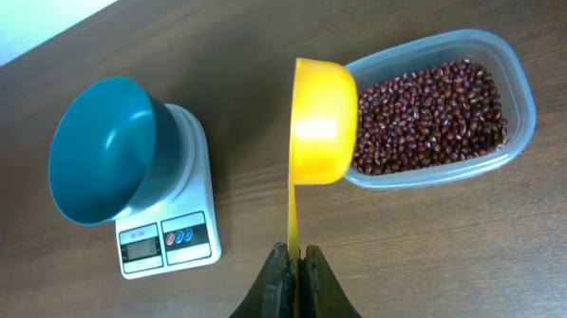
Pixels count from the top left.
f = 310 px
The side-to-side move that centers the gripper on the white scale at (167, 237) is 16.9 cm to the left.
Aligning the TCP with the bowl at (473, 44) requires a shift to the right.
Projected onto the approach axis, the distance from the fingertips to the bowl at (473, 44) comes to 19.6 cm.
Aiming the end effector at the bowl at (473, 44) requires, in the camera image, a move up.
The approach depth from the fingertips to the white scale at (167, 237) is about 22.9 cm.
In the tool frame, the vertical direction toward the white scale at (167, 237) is down.
